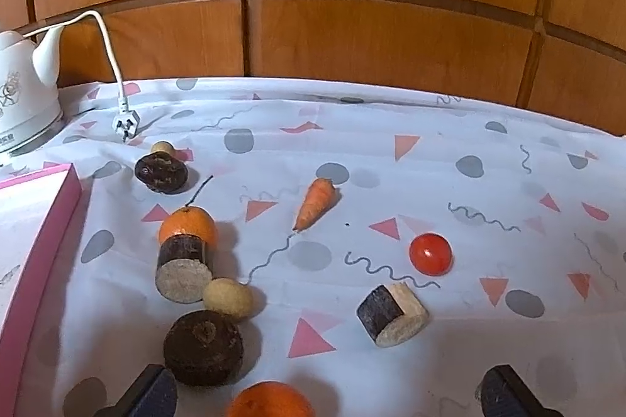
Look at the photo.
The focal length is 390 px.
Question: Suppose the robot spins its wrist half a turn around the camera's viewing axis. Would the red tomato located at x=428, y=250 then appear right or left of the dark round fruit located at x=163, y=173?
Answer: left

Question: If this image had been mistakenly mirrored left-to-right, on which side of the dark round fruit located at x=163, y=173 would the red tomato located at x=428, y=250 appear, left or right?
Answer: left

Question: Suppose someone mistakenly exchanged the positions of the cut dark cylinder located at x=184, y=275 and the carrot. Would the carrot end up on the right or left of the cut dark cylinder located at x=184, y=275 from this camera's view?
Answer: left

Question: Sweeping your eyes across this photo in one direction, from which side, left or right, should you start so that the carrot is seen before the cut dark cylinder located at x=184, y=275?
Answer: right

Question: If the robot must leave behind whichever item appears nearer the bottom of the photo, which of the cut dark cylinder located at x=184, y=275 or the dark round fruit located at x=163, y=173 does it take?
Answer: the dark round fruit

